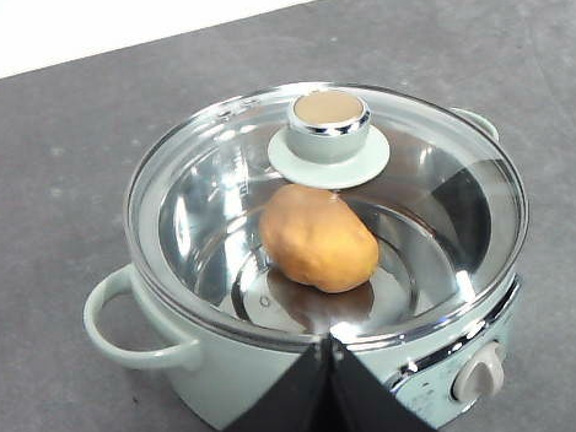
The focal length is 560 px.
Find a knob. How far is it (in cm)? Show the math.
Location: (480, 378)
Edges: (458, 400), (502, 356)
Apparent span = sqrt((502 - 458)^2 + (400 - 356)^2) = 62 px
Physical span: about 3.6 cm
Depth = focal length * physical span / apparent span = 560 * 3.6 / 62 = 32.5 cm
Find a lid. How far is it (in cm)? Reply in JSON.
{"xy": [425, 178], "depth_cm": 41.6}
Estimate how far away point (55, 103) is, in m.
0.666
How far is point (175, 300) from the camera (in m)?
0.281
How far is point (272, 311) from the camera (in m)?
0.412
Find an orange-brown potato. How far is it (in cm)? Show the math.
Location: (313, 236)
Edges: (272, 196), (360, 284)
Apparent span = sqrt((360 - 272)^2 + (284 - 196)^2) = 124 px
Physical span: about 8.8 cm
Depth = focal length * physical span / apparent span = 560 * 8.8 / 124 = 39.7 cm
